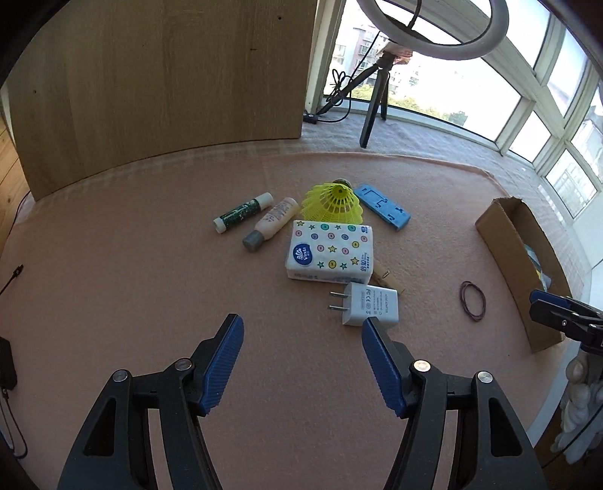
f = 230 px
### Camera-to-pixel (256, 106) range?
~11.3 inches

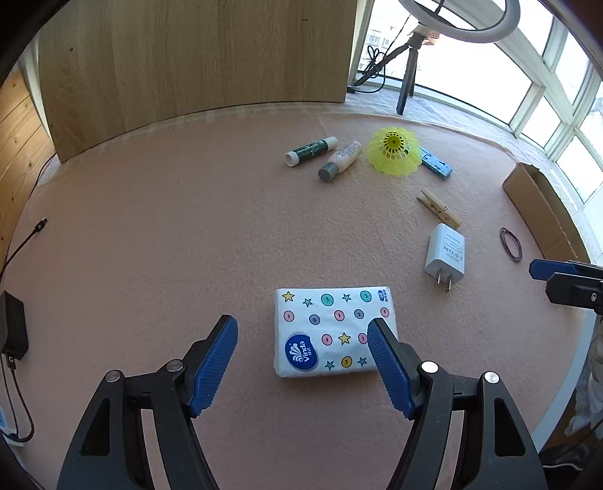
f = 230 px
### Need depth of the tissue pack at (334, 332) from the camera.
~5.0 inches

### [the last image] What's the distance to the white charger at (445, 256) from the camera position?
~6.7 inches

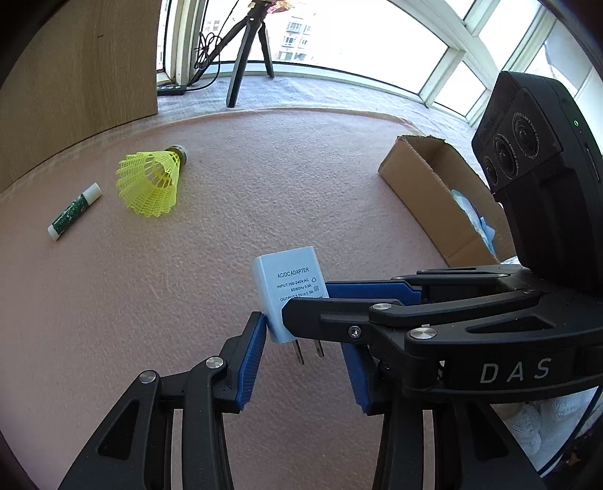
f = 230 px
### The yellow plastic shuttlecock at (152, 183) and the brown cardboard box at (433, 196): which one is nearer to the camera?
the yellow plastic shuttlecock

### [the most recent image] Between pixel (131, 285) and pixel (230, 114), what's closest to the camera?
pixel (131, 285)

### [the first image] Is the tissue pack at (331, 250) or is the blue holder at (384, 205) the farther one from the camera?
the blue holder

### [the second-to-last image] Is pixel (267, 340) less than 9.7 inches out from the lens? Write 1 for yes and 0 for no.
1

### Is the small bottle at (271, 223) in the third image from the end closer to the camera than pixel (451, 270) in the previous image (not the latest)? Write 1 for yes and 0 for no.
0

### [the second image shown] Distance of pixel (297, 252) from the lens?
~7.2 inches

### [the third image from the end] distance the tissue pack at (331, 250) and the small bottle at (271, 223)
~2.6 inches

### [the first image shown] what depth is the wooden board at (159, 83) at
~8.1 inches

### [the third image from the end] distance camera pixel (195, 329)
~6.9 inches

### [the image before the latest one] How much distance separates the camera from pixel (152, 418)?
~4.2 inches

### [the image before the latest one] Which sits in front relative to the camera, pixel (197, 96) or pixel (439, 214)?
pixel (439, 214)

